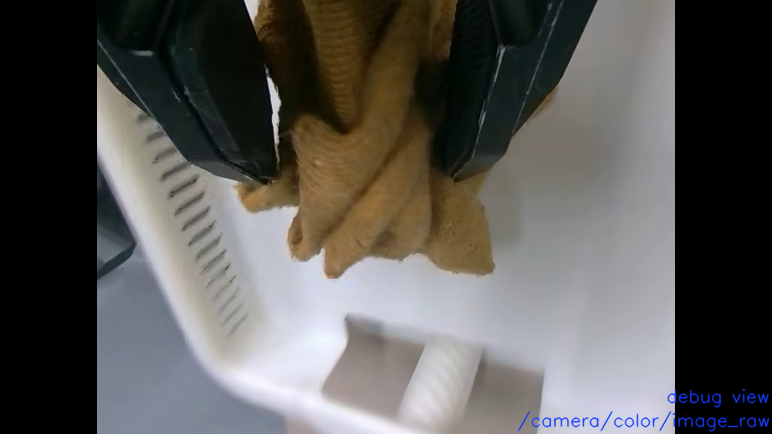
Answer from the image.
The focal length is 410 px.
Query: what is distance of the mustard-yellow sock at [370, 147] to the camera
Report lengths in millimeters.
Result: 79
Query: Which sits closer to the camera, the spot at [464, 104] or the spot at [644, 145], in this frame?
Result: spot at [464, 104]
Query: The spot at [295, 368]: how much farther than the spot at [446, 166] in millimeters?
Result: 155
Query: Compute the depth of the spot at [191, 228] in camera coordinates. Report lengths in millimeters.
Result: 229
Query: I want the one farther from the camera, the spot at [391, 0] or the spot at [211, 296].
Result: spot at [211, 296]
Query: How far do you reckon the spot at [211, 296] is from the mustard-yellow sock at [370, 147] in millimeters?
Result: 201
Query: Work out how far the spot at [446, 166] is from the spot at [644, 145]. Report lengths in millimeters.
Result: 80
